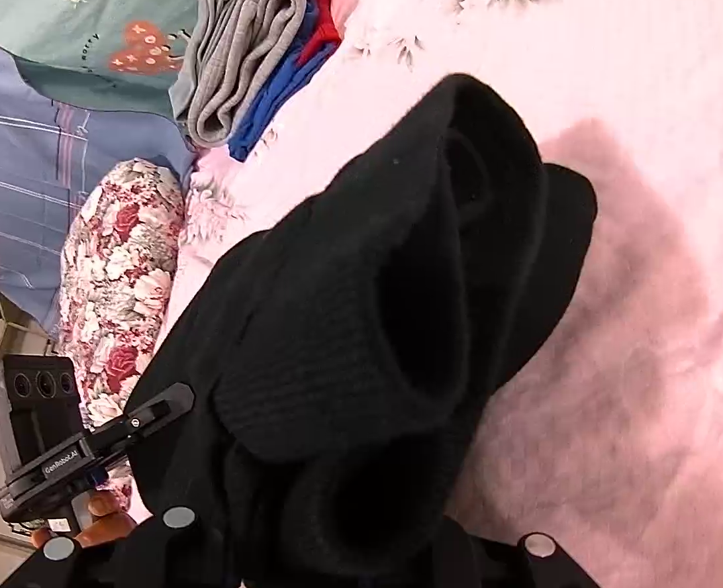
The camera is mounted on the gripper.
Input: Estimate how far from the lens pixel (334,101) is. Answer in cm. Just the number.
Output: 35.8
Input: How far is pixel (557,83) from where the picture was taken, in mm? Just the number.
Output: 168
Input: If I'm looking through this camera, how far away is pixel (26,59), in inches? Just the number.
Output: 18.8
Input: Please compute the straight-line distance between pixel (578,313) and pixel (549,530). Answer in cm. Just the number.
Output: 7.3
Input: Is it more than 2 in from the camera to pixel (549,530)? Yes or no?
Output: yes
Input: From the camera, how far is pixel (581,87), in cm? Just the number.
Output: 15.6
